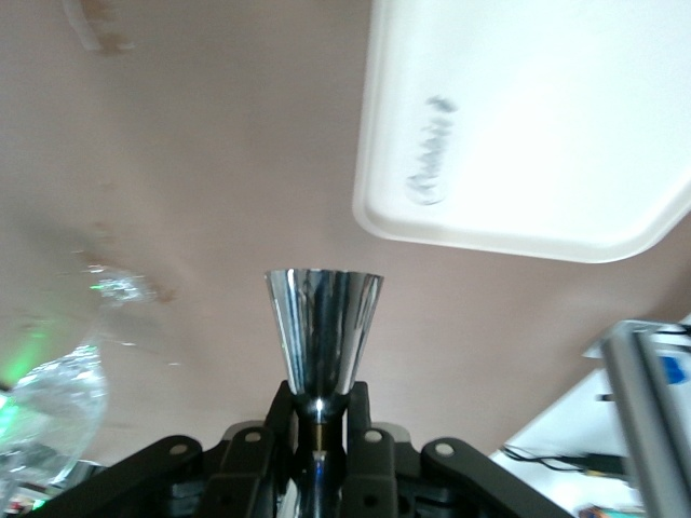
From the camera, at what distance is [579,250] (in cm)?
32.9

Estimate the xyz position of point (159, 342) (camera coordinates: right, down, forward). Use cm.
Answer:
(-26.0, 10.8, 57.0)

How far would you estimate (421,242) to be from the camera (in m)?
0.345

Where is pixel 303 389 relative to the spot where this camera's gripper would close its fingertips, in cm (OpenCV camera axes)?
(-0.4, -2.3, -3.4)

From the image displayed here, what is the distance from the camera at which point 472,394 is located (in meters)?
0.587

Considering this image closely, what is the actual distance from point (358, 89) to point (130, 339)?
1.613 feet

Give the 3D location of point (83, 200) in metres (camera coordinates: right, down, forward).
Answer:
(-0.226, -0.054, 0.354)

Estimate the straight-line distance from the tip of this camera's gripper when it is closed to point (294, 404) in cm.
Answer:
3.0

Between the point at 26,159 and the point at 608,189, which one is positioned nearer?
the point at 608,189

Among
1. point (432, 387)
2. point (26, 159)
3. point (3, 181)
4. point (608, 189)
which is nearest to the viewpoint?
point (608, 189)

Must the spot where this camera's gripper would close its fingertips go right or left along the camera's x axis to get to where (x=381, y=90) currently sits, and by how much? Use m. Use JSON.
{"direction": "right", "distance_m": 0.030}

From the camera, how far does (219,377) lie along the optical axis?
64.6 centimetres

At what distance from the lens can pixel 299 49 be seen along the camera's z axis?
0.233 m

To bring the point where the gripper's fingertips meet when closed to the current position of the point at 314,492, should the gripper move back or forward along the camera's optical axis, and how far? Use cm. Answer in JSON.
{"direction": "back", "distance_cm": 3.8}

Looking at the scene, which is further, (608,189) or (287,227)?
(287,227)

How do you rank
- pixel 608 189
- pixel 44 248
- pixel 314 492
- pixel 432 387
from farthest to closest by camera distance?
pixel 432 387
pixel 44 248
pixel 608 189
pixel 314 492

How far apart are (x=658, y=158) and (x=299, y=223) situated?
253mm

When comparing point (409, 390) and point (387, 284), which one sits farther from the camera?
point (409, 390)

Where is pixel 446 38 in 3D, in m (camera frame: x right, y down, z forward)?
(0.051, -0.119, 0.219)

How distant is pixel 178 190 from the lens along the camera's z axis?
1.092 ft

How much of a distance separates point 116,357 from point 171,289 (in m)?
0.264

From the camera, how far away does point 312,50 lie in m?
0.233

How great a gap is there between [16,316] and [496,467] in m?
0.660

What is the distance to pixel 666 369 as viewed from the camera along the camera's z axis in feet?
1.240

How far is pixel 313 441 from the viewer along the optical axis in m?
0.130

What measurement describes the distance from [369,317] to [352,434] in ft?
0.118

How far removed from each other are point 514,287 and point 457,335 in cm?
10.1
